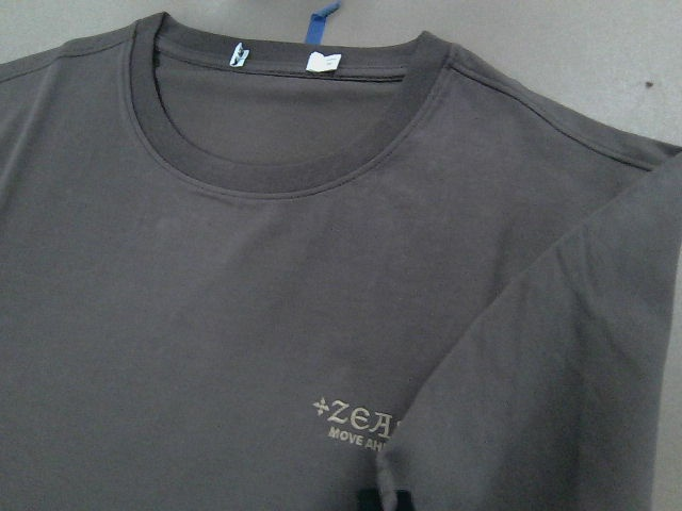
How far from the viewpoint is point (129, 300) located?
26.5 centimetres

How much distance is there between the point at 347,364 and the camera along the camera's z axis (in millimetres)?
236

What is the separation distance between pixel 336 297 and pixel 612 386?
0.129 metres

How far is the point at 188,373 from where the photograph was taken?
248 millimetres

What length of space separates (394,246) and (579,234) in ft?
0.288

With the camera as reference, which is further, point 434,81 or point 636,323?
point 434,81

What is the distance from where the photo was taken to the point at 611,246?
230 millimetres

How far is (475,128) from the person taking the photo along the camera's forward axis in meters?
0.263

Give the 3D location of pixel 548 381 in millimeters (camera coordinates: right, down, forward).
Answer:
(91, 56, 217)

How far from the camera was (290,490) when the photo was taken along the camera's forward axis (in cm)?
22.3

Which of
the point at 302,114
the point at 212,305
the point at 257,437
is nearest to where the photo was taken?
the point at 257,437

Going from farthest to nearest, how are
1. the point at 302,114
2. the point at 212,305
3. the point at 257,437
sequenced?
1. the point at 302,114
2. the point at 212,305
3. the point at 257,437

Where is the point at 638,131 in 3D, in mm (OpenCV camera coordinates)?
(151, -62, 250)

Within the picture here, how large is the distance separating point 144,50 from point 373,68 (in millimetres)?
151

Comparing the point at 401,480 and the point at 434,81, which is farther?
the point at 434,81

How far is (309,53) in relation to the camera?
0.294 m

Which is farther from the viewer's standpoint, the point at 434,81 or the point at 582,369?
the point at 434,81

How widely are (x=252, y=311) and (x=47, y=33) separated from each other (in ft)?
0.835

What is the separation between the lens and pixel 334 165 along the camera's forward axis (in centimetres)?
27.0

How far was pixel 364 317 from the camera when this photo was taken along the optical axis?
0.242m

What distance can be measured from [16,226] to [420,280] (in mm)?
240

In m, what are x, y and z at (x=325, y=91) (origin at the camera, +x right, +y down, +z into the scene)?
(-0.010, -0.095, 0.286)

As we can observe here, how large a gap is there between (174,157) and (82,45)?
0.118m
